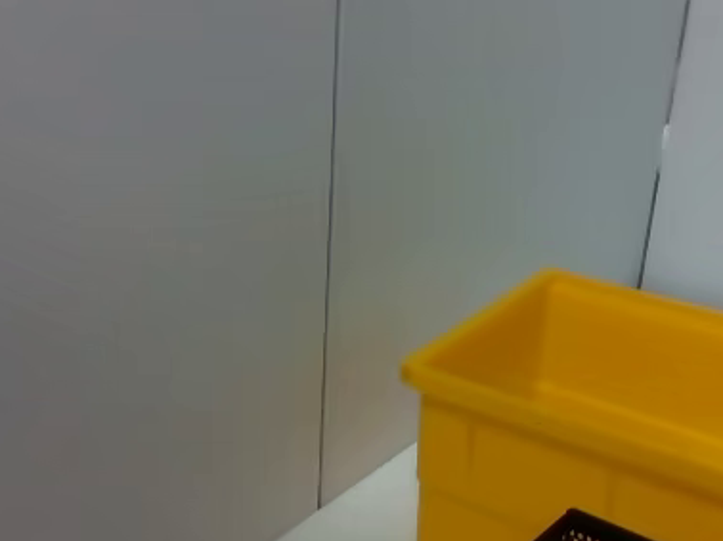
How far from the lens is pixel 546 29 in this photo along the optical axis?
65.9cm

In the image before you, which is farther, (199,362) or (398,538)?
(398,538)

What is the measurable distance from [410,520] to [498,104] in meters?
0.227

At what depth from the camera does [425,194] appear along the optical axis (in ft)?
1.957

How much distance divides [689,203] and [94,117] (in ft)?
1.873

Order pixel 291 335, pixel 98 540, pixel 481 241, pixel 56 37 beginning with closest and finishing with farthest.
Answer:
pixel 56 37
pixel 98 540
pixel 291 335
pixel 481 241

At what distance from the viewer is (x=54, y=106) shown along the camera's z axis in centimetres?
38.5

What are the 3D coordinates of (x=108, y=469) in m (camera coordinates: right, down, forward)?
(-0.100, 0.078, 0.452)

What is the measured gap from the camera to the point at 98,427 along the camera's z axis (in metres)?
0.440

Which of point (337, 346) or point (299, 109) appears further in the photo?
point (337, 346)

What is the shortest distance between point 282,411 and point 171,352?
9.3 centimetres

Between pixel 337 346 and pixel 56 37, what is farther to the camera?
pixel 337 346

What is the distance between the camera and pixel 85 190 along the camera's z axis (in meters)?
0.405

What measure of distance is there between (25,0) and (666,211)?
0.610m

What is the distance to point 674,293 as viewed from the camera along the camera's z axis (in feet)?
2.928

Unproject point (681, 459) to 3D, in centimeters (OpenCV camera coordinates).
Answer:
(11.7, 6.9, 42.9)

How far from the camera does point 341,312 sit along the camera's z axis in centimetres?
56.0

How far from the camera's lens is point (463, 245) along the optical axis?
0.645 m

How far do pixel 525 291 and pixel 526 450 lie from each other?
115 millimetres

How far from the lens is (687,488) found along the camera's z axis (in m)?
0.434

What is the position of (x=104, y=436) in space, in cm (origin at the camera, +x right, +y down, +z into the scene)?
(-10.0, 6.4, 44.5)

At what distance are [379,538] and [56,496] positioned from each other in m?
0.196

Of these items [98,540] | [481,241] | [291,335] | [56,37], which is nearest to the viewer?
[56,37]
